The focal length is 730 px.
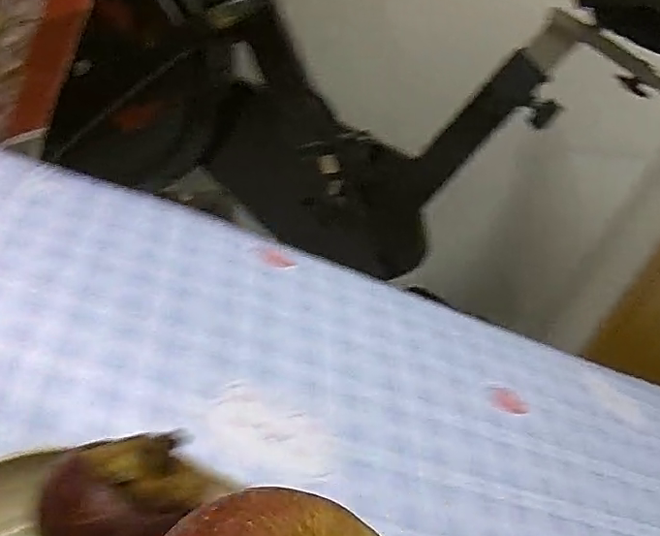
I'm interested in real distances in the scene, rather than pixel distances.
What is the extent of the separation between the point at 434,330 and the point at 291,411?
0.165 meters

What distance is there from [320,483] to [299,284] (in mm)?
167

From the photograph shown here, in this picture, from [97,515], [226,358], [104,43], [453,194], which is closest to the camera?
[97,515]

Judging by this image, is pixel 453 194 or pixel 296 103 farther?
pixel 453 194

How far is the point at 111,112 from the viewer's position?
3.905 ft

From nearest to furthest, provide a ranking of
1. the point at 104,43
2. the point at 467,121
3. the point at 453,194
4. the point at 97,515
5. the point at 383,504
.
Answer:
the point at 97,515 → the point at 383,504 → the point at 467,121 → the point at 104,43 → the point at 453,194

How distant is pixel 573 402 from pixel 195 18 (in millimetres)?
840

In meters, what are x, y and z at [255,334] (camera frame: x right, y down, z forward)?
(-0.041, 0.037, 0.399)

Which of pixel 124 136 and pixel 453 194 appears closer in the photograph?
pixel 124 136

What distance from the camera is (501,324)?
1421 millimetres

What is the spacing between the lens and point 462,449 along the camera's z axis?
392mm

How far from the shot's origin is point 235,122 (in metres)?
1.163

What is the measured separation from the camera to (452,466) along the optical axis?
37.7cm

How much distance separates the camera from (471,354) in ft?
1.599

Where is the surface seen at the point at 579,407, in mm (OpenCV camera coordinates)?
(182, 95, 497)

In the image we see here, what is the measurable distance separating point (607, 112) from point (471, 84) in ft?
0.816

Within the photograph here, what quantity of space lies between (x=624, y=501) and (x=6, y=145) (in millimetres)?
999

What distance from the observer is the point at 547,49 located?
3.119 ft

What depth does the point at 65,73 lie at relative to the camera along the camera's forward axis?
1.087m

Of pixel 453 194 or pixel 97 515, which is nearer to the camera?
pixel 97 515

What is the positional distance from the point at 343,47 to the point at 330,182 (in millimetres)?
367

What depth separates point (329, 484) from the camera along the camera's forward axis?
325 mm

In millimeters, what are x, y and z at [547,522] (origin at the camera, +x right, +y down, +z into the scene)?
(123, 136, 372)
